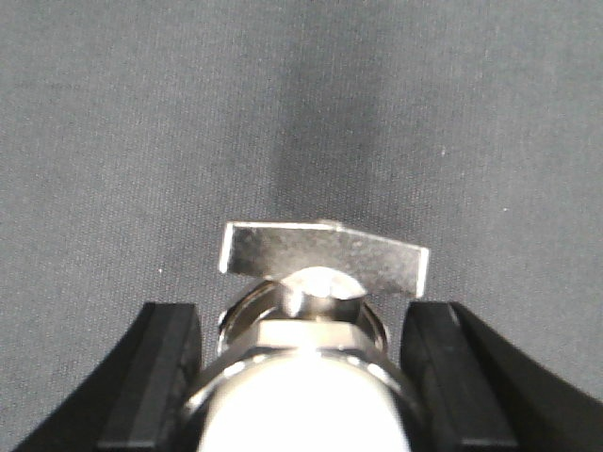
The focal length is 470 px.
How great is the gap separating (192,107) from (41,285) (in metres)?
0.13

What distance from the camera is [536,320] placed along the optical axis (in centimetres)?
25.7

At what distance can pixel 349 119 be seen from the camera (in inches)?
10.59

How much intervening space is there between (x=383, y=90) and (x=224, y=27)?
0.10 meters

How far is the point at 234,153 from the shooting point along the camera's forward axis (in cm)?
26.7

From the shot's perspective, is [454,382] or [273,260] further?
[273,260]

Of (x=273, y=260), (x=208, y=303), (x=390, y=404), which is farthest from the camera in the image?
(x=208, y=303)

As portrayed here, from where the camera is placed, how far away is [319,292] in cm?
10.4

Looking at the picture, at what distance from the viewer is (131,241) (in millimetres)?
262

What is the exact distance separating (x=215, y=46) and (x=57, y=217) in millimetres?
133

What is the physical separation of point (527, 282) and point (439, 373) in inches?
7.85

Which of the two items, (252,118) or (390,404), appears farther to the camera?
(252,118)

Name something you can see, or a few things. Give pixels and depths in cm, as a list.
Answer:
- silver valve [311, 367]: 8.4 cm

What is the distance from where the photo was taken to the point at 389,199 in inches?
10.40

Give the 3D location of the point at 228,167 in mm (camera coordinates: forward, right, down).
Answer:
(267, -41, -25)

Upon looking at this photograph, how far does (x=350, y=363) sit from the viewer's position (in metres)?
0.09

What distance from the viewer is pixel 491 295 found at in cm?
25.9

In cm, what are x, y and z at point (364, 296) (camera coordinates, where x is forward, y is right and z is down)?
(10.6, 1.4, 1.9)
